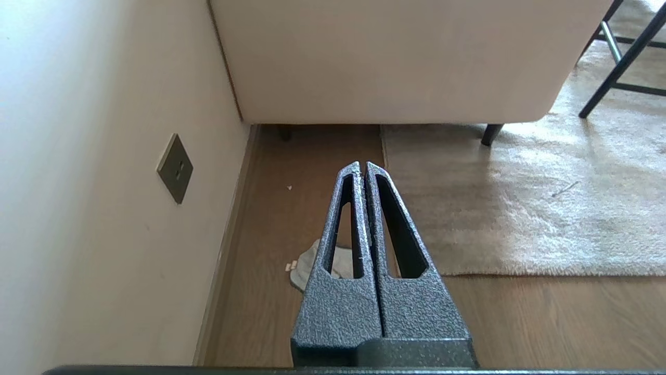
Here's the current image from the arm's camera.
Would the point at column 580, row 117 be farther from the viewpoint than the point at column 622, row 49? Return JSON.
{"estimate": false}

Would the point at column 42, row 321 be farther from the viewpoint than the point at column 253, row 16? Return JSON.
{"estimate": false}

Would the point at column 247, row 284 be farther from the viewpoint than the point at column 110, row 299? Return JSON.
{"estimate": true}

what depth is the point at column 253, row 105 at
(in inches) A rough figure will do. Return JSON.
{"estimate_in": 35}

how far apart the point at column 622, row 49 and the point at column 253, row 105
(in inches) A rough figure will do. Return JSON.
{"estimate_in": 61}

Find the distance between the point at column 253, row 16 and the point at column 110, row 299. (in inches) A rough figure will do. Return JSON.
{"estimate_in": 23}

